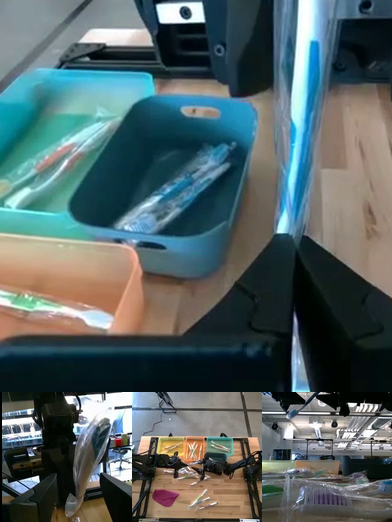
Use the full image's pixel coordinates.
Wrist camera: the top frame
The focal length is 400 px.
Which of these two is further from the camera: pixel (90, 5), pixel (120, 115)? Answer in JSON. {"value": "pixel (90, 5)"}
Is pixel (189, 92) at less than 40 cm from the camera? Answer in JSON. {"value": false}
How far does pixel (68, 18) lie from the point of view of this shot? (in centimeters) Answer in JSON. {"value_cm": 326}
Straight-line distance, pixel (68, 18) to pixel (3, 4)? (in centimeters) Answer in JSON. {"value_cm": 77}
